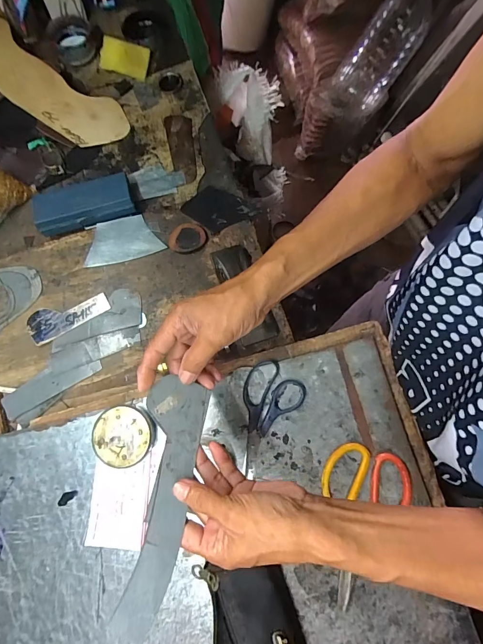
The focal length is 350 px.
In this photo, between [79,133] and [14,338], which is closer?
[14,338]

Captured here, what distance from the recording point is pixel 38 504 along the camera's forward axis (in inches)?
17.65

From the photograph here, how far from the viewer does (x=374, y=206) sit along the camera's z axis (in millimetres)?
368

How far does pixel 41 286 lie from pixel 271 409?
39.6 centimetres

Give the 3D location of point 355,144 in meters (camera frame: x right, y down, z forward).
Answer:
(0.454, -0.720, 1.453)

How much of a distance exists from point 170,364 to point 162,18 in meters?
0.678

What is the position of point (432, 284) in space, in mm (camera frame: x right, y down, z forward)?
(163, -33, 314)

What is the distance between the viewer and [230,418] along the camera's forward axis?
470 mm

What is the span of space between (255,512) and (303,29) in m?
1.852

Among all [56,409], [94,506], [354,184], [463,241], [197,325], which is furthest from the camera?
[56,409]

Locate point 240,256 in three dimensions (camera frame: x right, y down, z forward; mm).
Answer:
(-3, -101, 537)

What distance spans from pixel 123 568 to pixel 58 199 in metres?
0.528

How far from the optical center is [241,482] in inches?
13.46

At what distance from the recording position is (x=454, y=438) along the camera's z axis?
333mm

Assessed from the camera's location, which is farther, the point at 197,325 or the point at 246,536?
the point at 197,325

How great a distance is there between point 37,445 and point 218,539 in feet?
1.001

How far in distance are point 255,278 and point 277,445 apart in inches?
9.55

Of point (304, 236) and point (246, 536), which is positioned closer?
point (246, 536)

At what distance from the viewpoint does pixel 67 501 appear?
0.450 metres

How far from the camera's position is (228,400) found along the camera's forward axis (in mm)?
471

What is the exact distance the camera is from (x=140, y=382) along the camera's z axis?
0.332 m

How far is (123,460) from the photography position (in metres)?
0.439

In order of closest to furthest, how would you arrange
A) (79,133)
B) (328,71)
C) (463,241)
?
1. (463,241)
2. (79,133)
3. (328,71)
